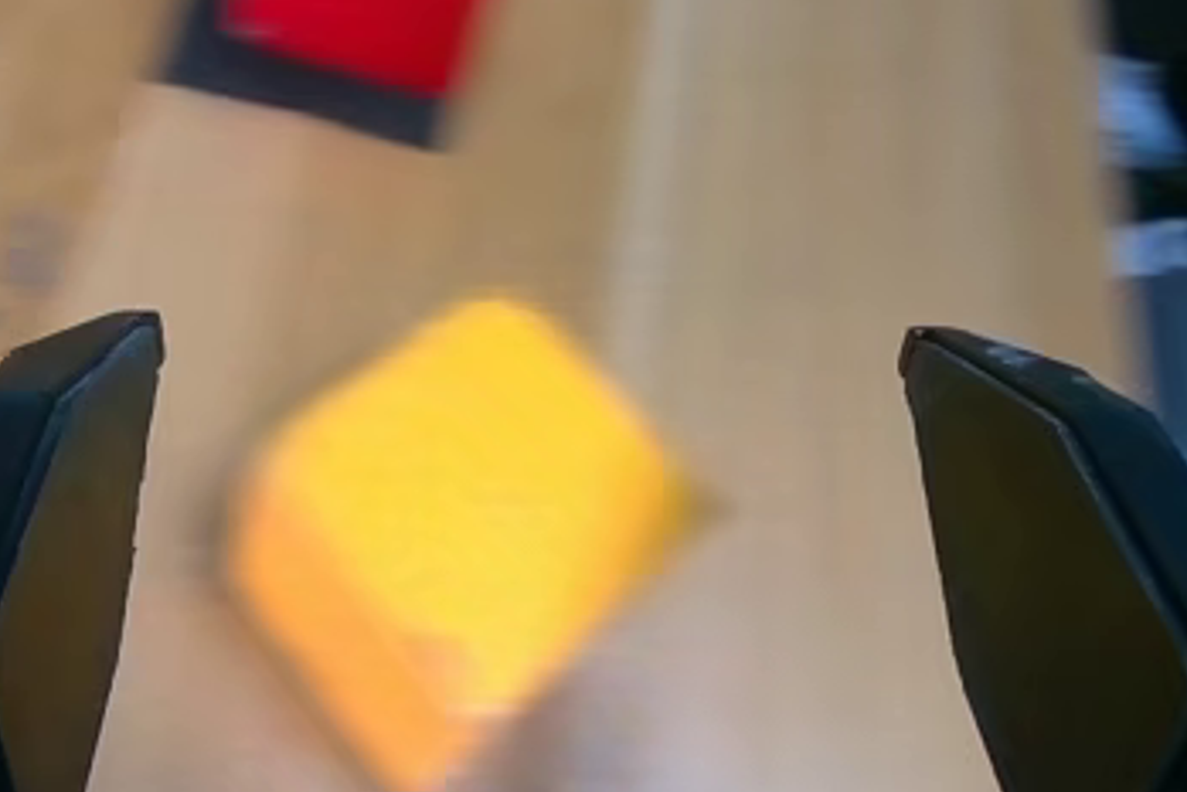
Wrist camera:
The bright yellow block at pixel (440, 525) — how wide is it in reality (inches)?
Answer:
Maybe 2.1 inches.
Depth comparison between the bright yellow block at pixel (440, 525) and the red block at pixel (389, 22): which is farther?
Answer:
The red block.
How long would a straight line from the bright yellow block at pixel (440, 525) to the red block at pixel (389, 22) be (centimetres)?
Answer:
I'd say 10.0 centimetres.
